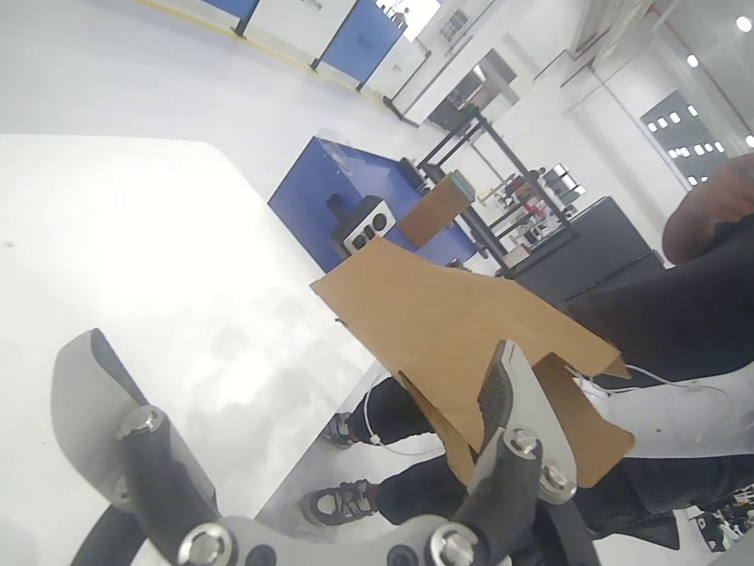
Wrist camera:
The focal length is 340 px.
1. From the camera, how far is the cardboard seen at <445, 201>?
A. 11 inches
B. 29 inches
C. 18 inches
B.
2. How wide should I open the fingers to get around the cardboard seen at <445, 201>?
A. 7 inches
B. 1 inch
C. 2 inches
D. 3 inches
D.
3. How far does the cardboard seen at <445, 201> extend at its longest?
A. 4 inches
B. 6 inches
B.
